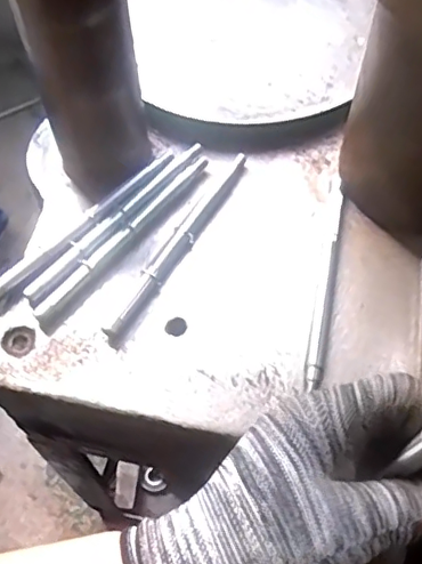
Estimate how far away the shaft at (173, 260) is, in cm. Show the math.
Edge pixels: (244, 157), (108, 339)
True span ≈ 15.1 cm
Span in the image = √((244 - 108)² + (339 - 157)²) = 227 px
Focal length ≈ 640 px
Depth = focal length × true span / span in the image = 640 × 15.1 / 227 = 42.6 cm
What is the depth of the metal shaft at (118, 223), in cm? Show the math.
Edge pixels: (27, 300), (199, 146)
True span ≈ 15.8 cm
Span in the image = √((199 - 27)² + (300 - 146)²) = 231 px
Depth = focal length × true span / span in the image = 640 × 15.8 / 231 = 43.8 cm
